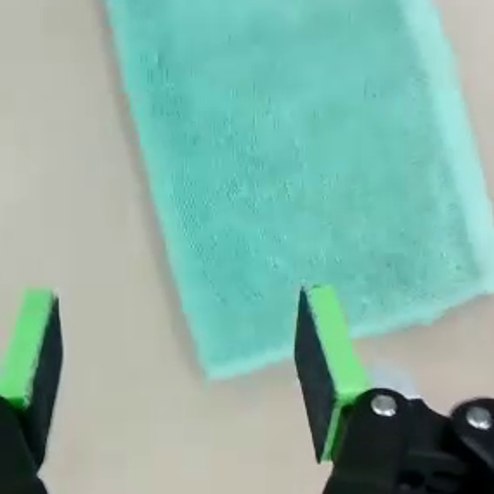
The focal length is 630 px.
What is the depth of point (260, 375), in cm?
35.1
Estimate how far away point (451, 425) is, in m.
0.093
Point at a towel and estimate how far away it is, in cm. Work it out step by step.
Position in the image: (285, 42)
Opposite edges: (128, 99), (439, 20)
Size in the image = sqrt((439 - 128)^2 + (99 - 20)^2) = 321 px
Real size: about 19.0 cm
Depth = focal length * real size / size in the image = 630 * 19.0 / 321 = 37.3 cm
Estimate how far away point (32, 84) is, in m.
0.382
